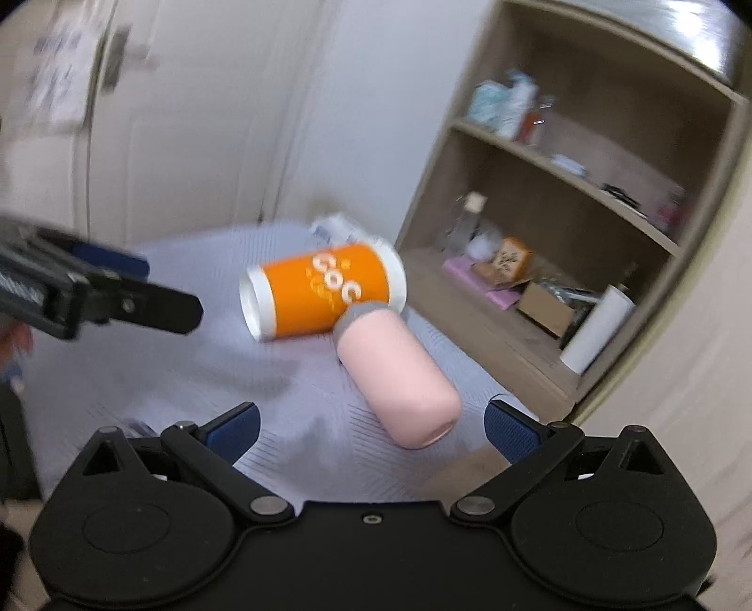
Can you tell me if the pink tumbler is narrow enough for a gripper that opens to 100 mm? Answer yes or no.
yes
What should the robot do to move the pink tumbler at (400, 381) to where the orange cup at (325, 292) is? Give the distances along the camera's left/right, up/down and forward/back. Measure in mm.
left 61 mm, up 70 mm, forward 34 mm
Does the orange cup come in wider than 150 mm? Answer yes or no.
no
